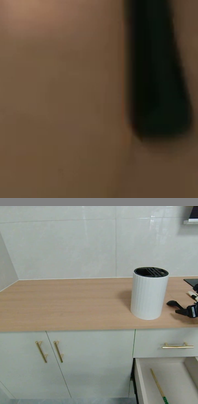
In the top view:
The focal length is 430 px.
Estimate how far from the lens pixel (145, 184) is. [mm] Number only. 182
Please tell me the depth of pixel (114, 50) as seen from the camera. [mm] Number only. 192
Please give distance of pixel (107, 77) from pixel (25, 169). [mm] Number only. 51
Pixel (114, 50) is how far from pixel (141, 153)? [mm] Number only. 46
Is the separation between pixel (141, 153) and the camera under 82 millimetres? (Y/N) N
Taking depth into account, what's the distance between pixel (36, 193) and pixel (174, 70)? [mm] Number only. 75
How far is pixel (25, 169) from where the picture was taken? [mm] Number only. 180
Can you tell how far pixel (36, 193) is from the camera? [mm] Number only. 179
